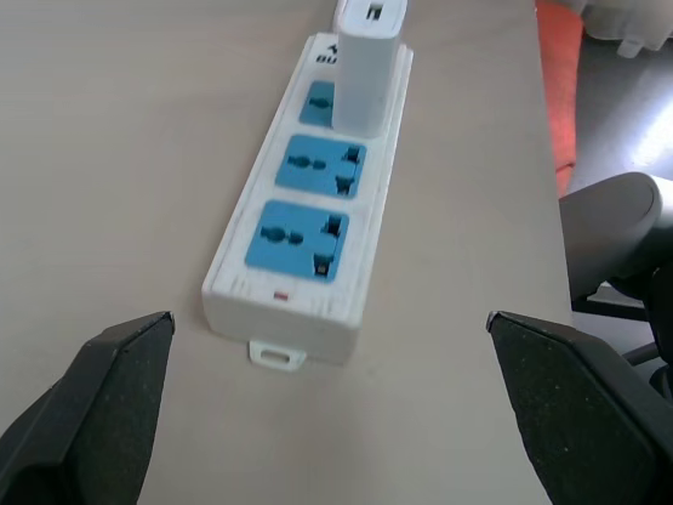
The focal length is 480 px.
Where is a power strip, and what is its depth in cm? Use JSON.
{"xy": [286, 284], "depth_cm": 16.4}
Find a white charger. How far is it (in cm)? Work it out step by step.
Position in the image: (370, 24)
Edge pixels: (338, 60), (392, 70)
Size in the image = sqrt((392 - 338)^2 + (70 - 60)^2) = 55 px
Actual size: about 2.0 cm
Depth = focal length * actual size / size in the image = 480 * 2.0 / 55 = 17.5 cm
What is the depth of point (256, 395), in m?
0.177
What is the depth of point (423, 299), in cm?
19.9
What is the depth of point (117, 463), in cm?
7.0
